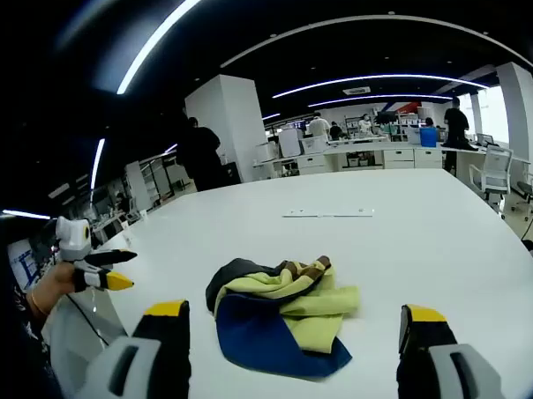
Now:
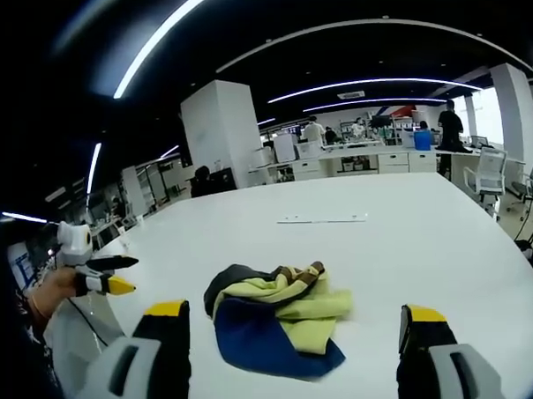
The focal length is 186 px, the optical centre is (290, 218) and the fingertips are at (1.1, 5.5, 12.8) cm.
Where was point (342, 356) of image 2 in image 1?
[349, 355]
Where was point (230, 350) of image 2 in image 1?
[232, 347]
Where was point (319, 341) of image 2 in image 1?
[324, 339]
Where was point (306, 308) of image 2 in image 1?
[312, 305]
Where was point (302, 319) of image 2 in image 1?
[307, 316]
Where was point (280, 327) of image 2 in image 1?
[284, 324]
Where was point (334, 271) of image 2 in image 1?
[341, 266]
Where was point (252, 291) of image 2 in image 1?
[255, 286]
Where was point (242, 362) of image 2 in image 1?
[244, 361]
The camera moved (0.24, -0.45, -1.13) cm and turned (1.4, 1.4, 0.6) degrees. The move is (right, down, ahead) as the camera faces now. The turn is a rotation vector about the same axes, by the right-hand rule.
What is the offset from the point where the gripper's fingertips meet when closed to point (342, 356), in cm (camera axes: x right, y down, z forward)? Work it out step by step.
In image 1: (349, 355)
Lens distortion: too large to triangulate
Depth by eye ≈ 18.4 cm
Right of the camera ≈ 6.7 cm
Down from the camera ≈ 17.7 cm
From the fingertips = (right, down, depth) - fingertips = (6.7, 17.7, 18.4) - (1.1, 5.5, 12.8) = (5.6, 12.2, 5.6) cm
Is that point where the fingertips would close? no
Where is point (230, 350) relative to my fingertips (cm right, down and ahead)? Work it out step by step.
In image 1: (232, 347)
Lens distortion: too large to triangulate
Depth by eye ≈ 20.6 cm
Right of the camera ≈ -8.5 cm
Down from the camera ≈ 18.7 cm
From the fingertips = (right, down, depth) - fingertips = (-8.5, 18.7, 20.6) - (1.1, 5.5, 12.8) = (-9.6, 13.2, 7.8) cm
Is that point where the fingertips would close? no
